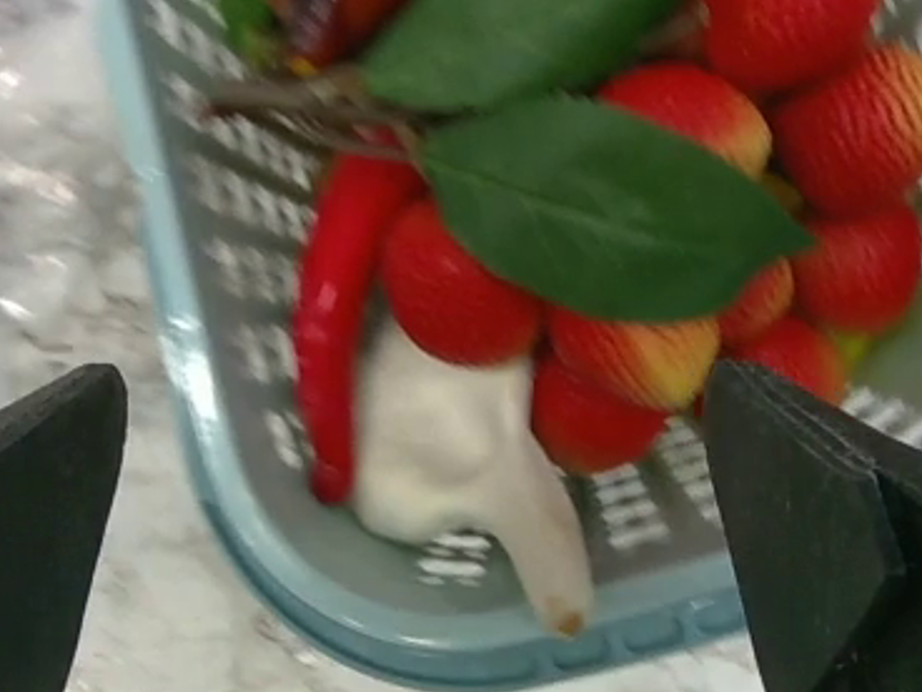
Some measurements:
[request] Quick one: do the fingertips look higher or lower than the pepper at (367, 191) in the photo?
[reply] In the photo, the fingertips appear lower than the pepper at (367, 191).
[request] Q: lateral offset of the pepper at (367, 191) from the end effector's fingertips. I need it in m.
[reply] Roughly 0.014 m to the left for the pepper at (367, 191).
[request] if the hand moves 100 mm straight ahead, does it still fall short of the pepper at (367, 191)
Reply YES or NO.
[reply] NO
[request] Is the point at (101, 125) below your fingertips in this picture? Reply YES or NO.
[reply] NO.
